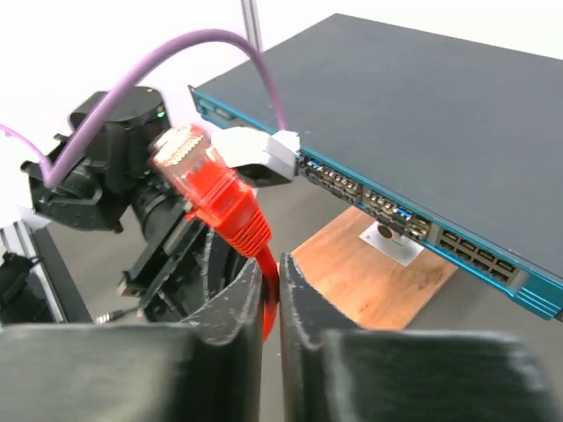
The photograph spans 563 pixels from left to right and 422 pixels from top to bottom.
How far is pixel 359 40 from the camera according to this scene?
0.48m

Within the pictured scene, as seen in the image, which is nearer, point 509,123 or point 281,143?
point 281,143

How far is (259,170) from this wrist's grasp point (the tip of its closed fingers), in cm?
10.1

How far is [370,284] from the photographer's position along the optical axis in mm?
557

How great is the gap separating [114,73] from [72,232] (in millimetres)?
376

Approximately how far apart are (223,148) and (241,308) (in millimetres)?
172

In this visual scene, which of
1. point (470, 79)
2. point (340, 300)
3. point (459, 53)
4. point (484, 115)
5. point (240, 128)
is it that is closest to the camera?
point (240, 128)

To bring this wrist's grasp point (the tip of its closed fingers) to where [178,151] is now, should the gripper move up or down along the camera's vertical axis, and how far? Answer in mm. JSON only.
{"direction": "up", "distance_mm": 34}

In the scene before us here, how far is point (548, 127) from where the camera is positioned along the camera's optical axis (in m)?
0.31

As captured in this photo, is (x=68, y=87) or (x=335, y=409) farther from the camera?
(x=68, y=87)

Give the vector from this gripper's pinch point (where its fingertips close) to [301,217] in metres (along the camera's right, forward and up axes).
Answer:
(0.044, 0.547, 0.013)

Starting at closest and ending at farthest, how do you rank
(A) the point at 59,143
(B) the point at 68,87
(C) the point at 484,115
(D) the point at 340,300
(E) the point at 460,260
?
(E) the point at 460,260
(A) the point at 59,143
(C) the point at 484,115
(D) the point at 340,300
(B) the point at 68,87

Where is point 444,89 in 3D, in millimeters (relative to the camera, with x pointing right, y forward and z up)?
(180, 377, 138)

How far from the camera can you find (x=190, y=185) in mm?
78

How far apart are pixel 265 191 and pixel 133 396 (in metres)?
0.74

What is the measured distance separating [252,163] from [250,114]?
18.2 centimetres

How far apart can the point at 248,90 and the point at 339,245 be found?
320mm

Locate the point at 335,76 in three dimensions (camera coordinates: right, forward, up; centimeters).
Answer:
(6.7, 42.7, 17.2)

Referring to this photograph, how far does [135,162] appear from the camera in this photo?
26.7cm

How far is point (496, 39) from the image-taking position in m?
0.53

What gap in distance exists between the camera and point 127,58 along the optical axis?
0.79 metres

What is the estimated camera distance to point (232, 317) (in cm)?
8.1

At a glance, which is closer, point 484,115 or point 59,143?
point 59,143

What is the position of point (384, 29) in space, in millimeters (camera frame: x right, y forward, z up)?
(151, 498, 269)

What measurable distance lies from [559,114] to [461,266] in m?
0.19

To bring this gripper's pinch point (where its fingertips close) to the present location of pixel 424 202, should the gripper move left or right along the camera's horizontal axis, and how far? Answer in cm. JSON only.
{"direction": "right", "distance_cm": 11.8}

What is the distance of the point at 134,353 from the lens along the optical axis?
3.2cm
